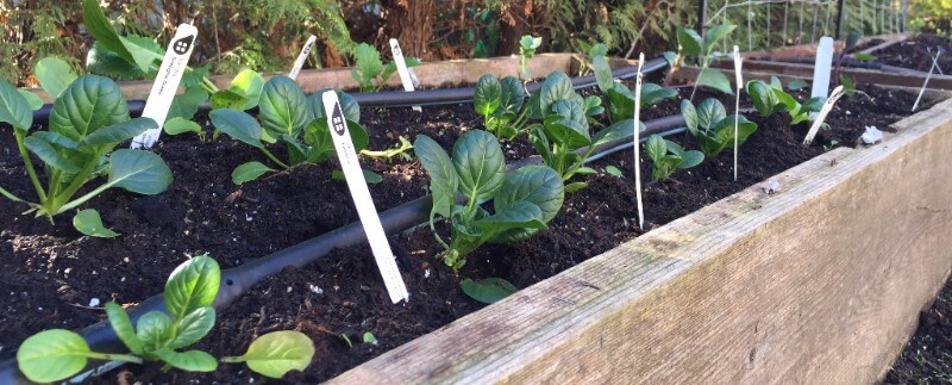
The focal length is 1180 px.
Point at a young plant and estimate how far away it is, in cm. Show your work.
Pixel: (481, 186)
Opposite edges: (417, 156), (553, 217)
Span in the image = √((553 − 417)² + (217 − 156)²) = 149 px
Actual span ≈ 12.1 cm
Depth = focal length × actual span ÷ span in the image = 1180 × 12.1 ÷ 149 = 95.8 cm
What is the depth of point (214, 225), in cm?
96.7
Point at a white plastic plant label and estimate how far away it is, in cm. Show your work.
Pixel: (364, 200)
Opposite edges: (324, 93), (400, 300)
Span in the image = √((400 − 324)² + (300 − 93)²) = 221 px
Actual span ≈ 15.9 cm
Depth = focal length × actual span ÷ span in the image = 1180 × 15.9 ÷ 221 = 84.9 cm
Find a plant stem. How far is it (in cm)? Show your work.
Pixel: (29, 165)
Opposite edges: (14, 128), (43, 200)
Span in the image = √((43 − 14)² + (200 − 128)²) = 78 px
Actual span ≈ 6.1 cm
Depth = focal length × actual span ÷ span in the image = 1180 × 6.1 ÷ 78 = 92.3 cm
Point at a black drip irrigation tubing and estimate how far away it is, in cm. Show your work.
Pixel: (405, 95)
Opposite edges: (33, 119), (666, 62)
Span in the image = √((666 − 33)² + (119 − 62)²) = 636 px
Actual span ≈ 76.0 cm
Depth = focal length × actual span ÷ span in the image = 1180 × 76.0 ÷ 636 = 141.0 cm
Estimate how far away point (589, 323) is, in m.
0.84
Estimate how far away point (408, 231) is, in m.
1.01
